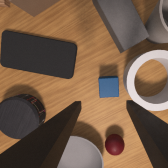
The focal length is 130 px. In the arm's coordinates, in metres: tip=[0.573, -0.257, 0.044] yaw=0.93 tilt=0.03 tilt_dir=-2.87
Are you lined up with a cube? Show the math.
Cube: at (108, 86)
Spot straight below the gripper: (104, 89)
Gap right in the image ≈ 0.007 m
Gap up in the image ≈ 0.006 m
Image right, in the arm's axes = (cos(yaw), sin(yaw)) = (cos(0.93), sin(0.93)) = (0.598, 0.802)
Image up, in the arm's axes = (-sin(yaw), cos(yaw)) = (-0.802, 0.598)
Move = gap right * image right + gap up * image up = 0.007 * (0.598, 0.802) + 0.006 * (-0.802, 0.598) = (-0.001, 0.009) m
Target = tip + move = (0.573, -0.257) + (-0.001, 0.009) = (0.572, -0.248) m
Length of the move = sqrt((-0.001)^2 + 0.009^2) = 0.009 m
Lined up (within 0.02 m)? 0.009 < 0.02, so yes
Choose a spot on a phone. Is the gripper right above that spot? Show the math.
Phone: at (38, 54)
Spot straight below the gripper: (104, 89)
Gap right in the image ≈ -0.128 m
Gap up in the image ≈ 0.064 m
Image right, in the arm's axes = (cos(yaw), sin(yaw)) = (cos(0.93), sin(0.93)) = (0.598, 0.802)
Image up, in the arm's axes = (-sin(yaw), cos(yaw)) = (-0.802, 0.598)
Move = gap right * image right + gap up * image up = -0.128 * (0.598, 0.802) + 0.064 * (-0.802, 0.598) = (-0.128, -0.064) m
Target = tip + move = (0.573, -0.257) + (-0.128, -0.064) = (0.445, -0.321) m
Length of the move = sqrt((-0.128)^2 + (-0.064)^2) = 0.143 m
Lined up (within 0.02 m)? 0.143 >= 0.02, so no
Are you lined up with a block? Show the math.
Block: at (121, 22)
Spot straight below the gripper: (104, 89)
Gap right in the image ≈ 0.026 m
Gap up in the image ≈ 0.106 m
Image right, in the arm's axes = (cos(yaw), sin(yaw)) = (cos(0.93), sin(0.93)) = (0.598, 0.802)
Image up, in the arm's axes = (-sin(yaw), cos(yaw)) = (-0.802, 0.598)
Move = gap right * image right + gap up * image up = 0.026 * (0.598, 0.802) + 0.106 * (-0.802, 0.598) = (-0.069, 0.084) m
Target = tip + move = (0.573, -0.257) + (-0.069, 0.084) = (0.504, -0.173) m
Length of the move = sqrt((-0.069)^2 + 0.084^2) = 0.109 m
Lined up (within 0.02 m)? 0.109 >= 0.02, so no
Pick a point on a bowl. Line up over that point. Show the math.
Bowl: at (81, 154)
Spot straight below the gripper: (104, 89)
Gap right in the image ≈ -0.054 m
Gap up in the image ≈ -0.150 m
Image right, in the arm's axes = (cos(yaw), sin(yaw)) = (cos(0.93), sin(0.93)) = (0.598, 0.802)
Image up, in the arm's axes = (-sin(yaw), cos(yaw)) = (-0.802, 0.598)
Move = gap right * image right + gap up * image up = -0.054 * (0.598, 0.802) + (-0.150) * (-0.802, 0.598) = (0.088, -0.133) m
Target = tip + move = (0.573, -0.257) + (0.088, -0.133) = (0.661, -0.390) m
Length of the move = sqrt(0.088^2 + (-0.133)^2) = 0.159 m
Already lined up (within 0.02 m)? 0.159 >= 0.02, so no
